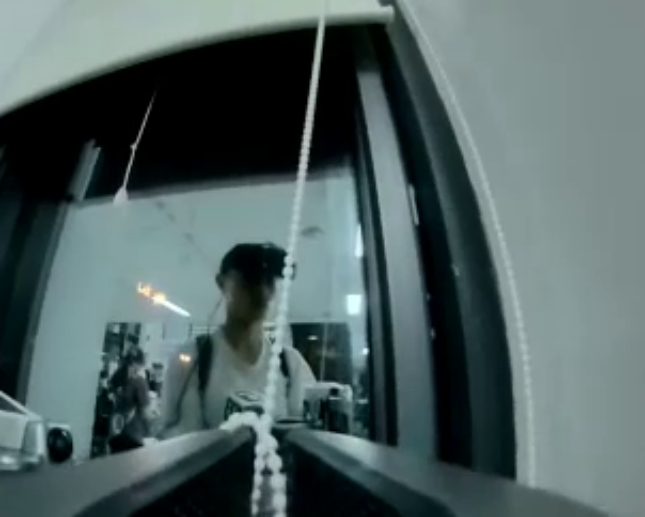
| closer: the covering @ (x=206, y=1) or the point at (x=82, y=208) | the covering @ (x=206, y=1) |
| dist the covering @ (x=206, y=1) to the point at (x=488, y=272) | 23.1 inches |
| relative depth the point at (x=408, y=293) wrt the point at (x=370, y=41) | -5.9 inches |
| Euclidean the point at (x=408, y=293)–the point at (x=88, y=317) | 21.7 inches |
